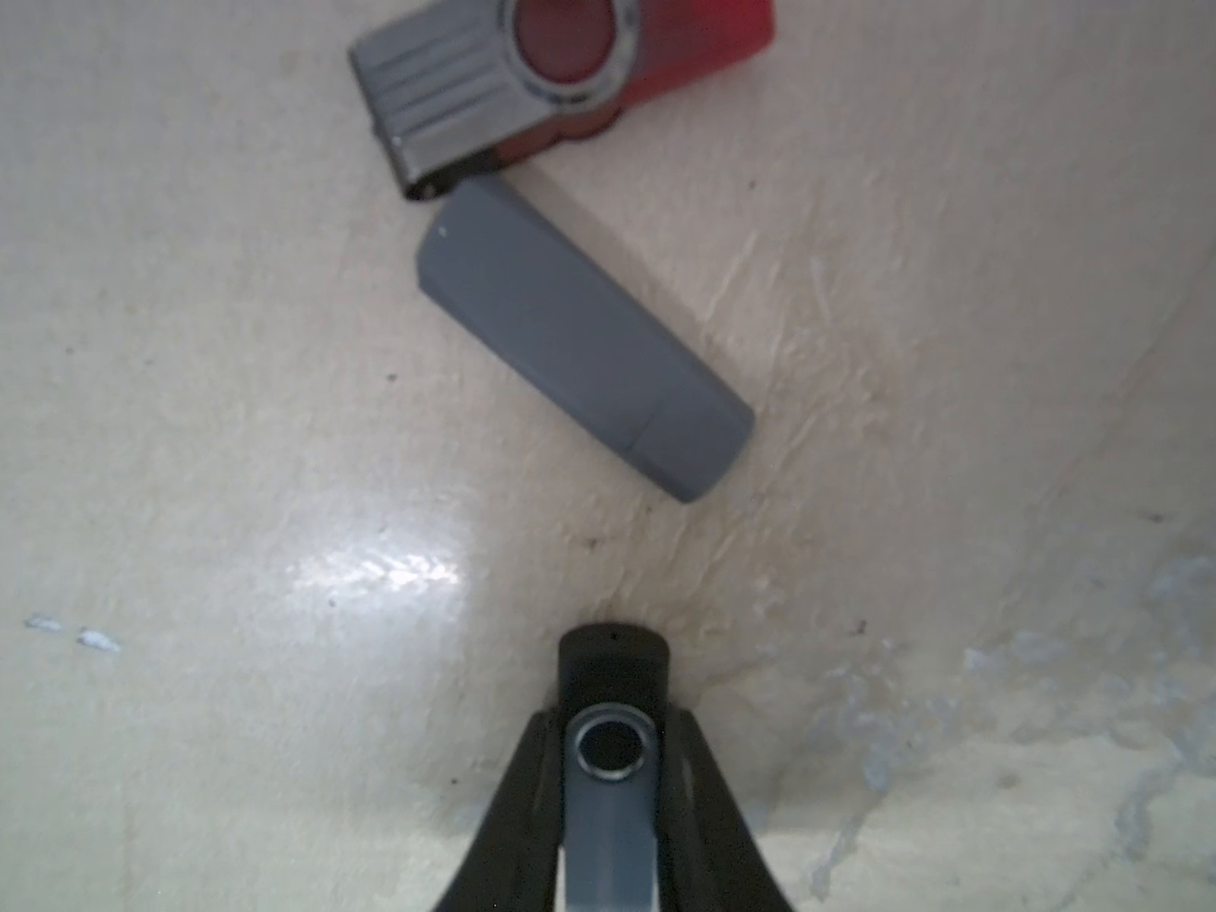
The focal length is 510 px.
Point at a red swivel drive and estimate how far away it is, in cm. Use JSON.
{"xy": [562, 80], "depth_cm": 6.7}
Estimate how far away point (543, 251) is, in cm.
7.3
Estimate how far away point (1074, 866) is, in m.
0.108
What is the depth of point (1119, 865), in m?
0.109
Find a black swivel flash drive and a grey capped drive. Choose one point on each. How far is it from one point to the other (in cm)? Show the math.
Black swivel flash drive: at (614, 669), depth ≈ 8.7 cm
Grey capped drive: at (583, 340), depth ≈ 7.6 cm
Offset across the image ≈ 5.0 cm
Depth offset = 8.7 − 7.6 = 1.1 cm
Distance = √(offset across the image² + depth offset²) = √(5.0² + 1.1²) = 5.1 cm
